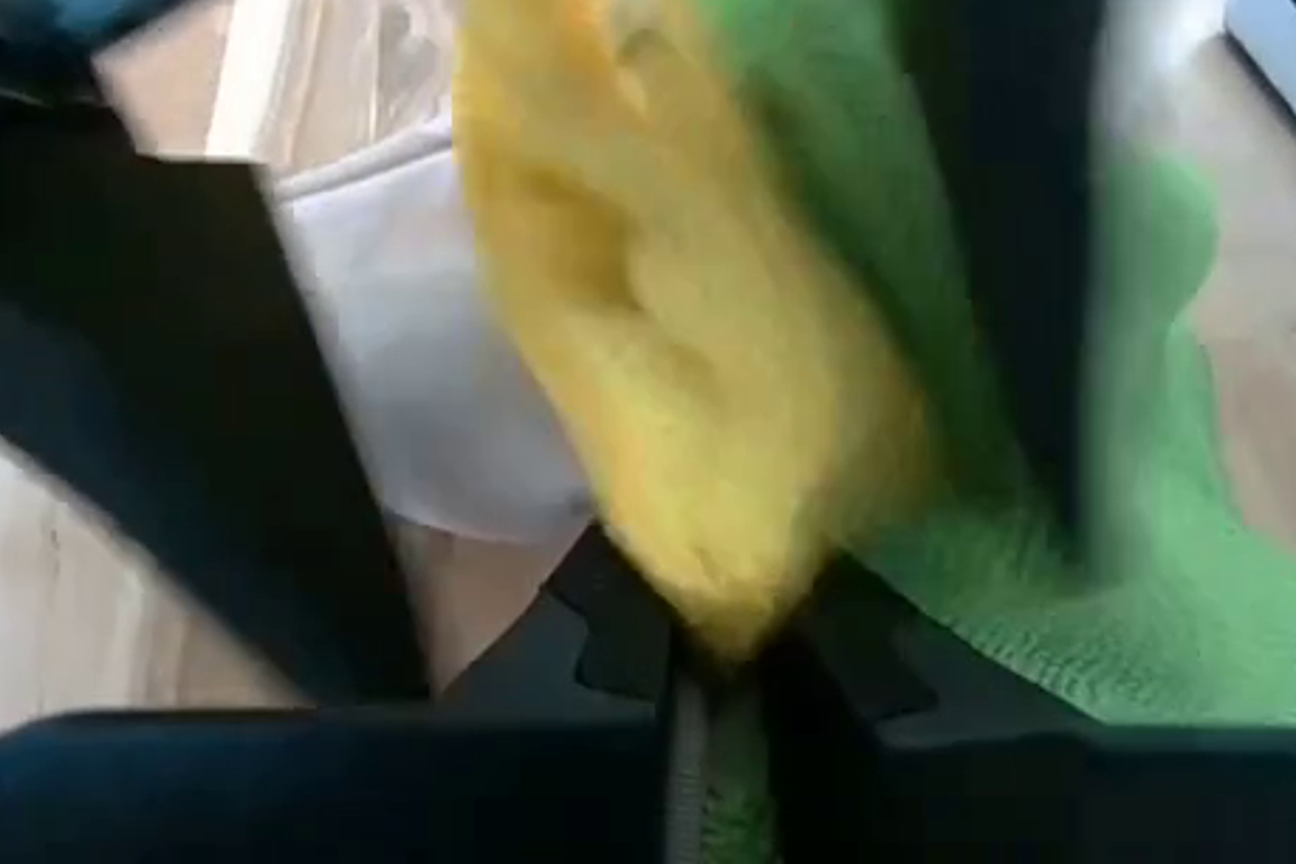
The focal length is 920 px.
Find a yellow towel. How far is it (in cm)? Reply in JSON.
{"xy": [718, 368], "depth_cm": 8.5}
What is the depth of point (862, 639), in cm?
6.8
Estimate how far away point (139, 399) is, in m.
0.075
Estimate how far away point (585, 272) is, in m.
0.089
